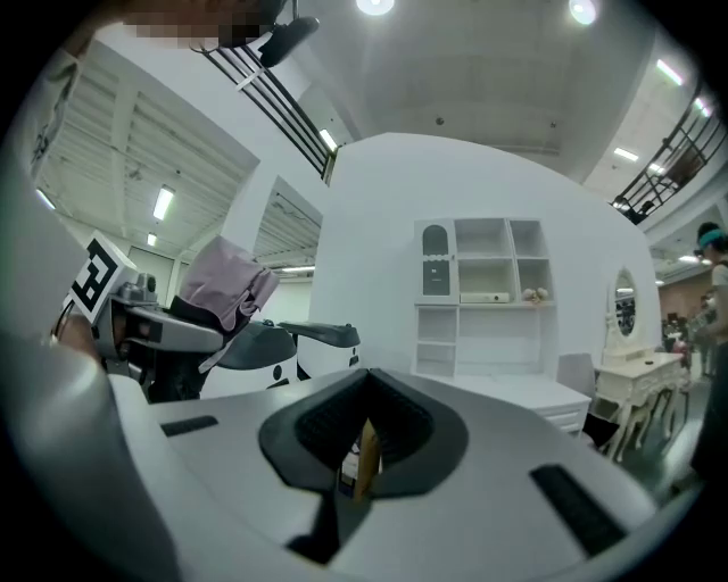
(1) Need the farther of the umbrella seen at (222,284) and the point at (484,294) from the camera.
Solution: The farther one is the point at (484,294).
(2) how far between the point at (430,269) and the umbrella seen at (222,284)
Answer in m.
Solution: I get 1.140 metres.
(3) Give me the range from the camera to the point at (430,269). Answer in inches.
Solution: The depth is 44.0 inches.
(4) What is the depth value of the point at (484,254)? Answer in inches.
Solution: I'd say 46.9 inches.
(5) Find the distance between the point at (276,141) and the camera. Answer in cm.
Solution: Around 127.2 centimetres.
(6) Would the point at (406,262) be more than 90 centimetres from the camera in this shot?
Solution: Yes
